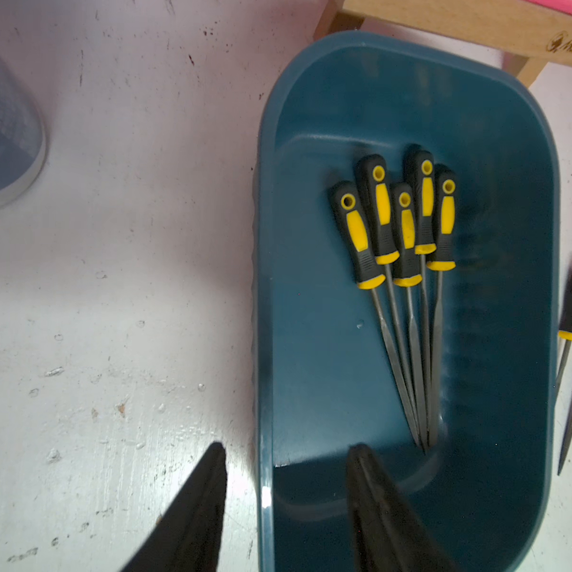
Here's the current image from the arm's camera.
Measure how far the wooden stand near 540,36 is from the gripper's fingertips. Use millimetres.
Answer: 241
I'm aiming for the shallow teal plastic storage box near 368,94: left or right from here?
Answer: right
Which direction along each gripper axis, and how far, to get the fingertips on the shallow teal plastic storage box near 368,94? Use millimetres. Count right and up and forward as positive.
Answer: (42, 94, 124)
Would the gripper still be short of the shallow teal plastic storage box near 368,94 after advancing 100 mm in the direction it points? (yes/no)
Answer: Yes
